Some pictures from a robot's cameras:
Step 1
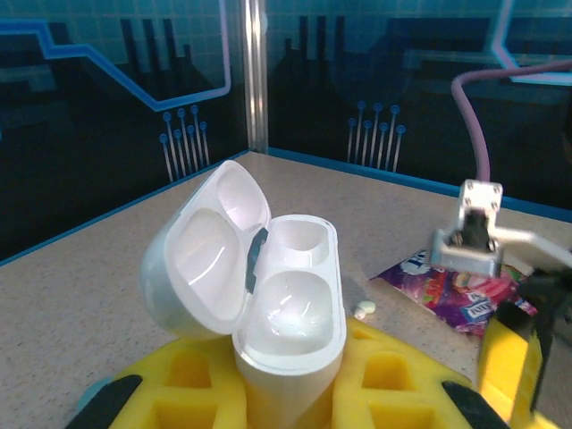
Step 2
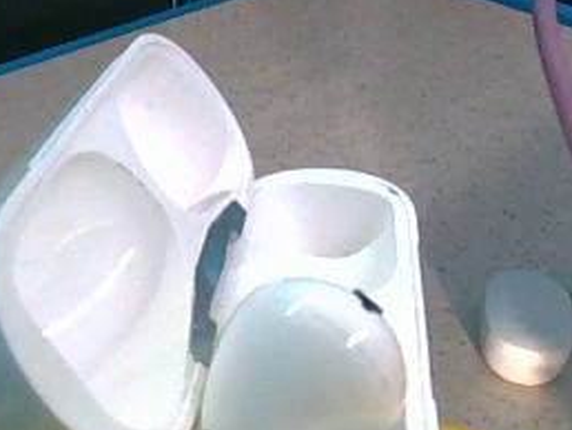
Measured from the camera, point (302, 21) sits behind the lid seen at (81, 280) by sixty-seven centimetres.
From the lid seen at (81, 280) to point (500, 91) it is sixty-one centimetres.
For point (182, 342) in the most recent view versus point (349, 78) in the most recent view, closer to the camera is point (182, 342) in the most recent view.
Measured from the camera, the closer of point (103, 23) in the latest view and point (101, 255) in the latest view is point (101, 255) in the latest view.
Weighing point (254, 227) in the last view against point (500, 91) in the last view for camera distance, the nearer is point (254, 227) in the last view.
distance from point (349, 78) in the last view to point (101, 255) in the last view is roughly fifty-nine centimetres
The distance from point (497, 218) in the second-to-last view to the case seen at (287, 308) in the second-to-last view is sixty-two centimetres.
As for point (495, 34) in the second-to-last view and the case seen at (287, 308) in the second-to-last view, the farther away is point (495, 34) in the second-to-last view.
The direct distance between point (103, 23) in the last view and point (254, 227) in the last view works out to sixty-six centimetres.
